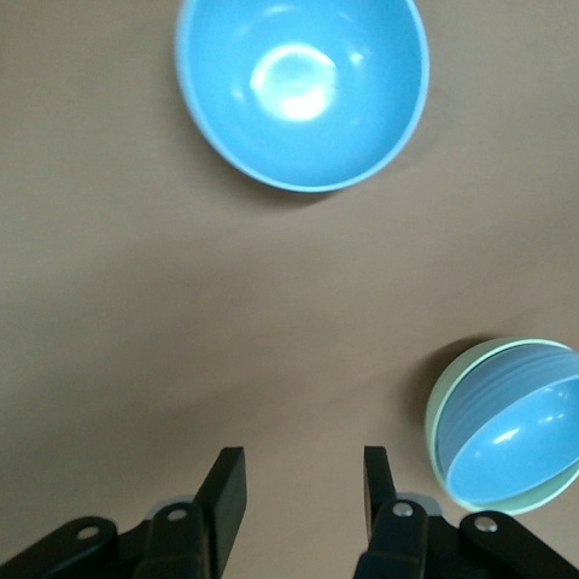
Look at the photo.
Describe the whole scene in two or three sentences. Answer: The view looks down on a smooth beige-brown surface with soft shadows. A shiny blue bowl is at the top, partly cut off by the edge of the photo, and a second blue bowl sits tilted inside a pale green bowl at the right. Two black gripper fingers with visible screws reach in from the bottom.
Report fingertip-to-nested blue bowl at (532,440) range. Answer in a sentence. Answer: The nested blue bowl at (532,440) sits 25.2 centimetres from the gripper's fingertips.
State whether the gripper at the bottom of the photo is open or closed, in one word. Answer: Open
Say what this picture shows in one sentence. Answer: A black two-fingered gripper is over a plain beige-brown surface with a blue bowl near the top and another blue bowl resting inside a pale green one at the right.
